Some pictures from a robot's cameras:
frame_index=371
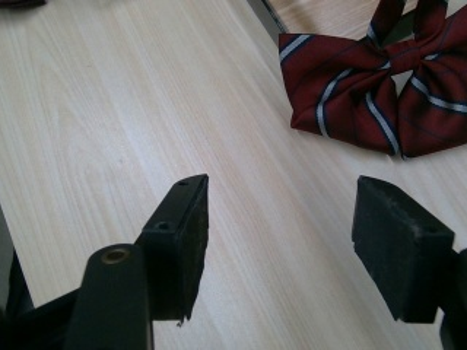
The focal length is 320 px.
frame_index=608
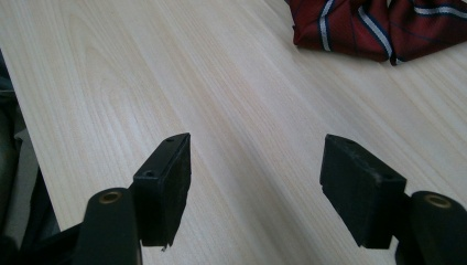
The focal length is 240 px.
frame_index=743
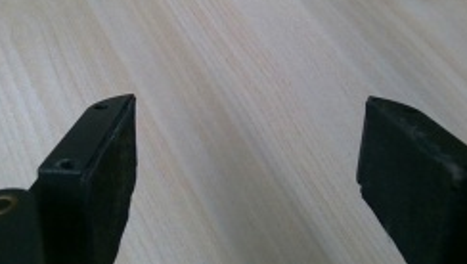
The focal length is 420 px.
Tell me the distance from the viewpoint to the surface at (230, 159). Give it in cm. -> 17.3 centimeters.
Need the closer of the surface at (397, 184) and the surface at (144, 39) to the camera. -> The surface at (397, 184).
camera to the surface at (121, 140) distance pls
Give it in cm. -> 8.8 centimeters.
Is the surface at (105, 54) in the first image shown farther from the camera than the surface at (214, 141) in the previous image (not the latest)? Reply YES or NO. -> YES.
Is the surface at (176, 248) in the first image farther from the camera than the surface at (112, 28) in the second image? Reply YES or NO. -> NO.
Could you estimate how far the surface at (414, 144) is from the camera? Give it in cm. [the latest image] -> 8.1 centimeters.
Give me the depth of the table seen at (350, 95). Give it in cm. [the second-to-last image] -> 17.0 centimeters.
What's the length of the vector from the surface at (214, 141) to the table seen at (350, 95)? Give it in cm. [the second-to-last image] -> 10.2 centimeters.
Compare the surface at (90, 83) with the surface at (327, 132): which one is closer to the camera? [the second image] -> The surface at (327, 132).
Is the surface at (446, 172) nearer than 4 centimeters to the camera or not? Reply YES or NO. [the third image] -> NO.
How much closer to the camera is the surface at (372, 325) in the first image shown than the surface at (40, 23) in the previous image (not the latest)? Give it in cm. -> 3.5 centimeters.
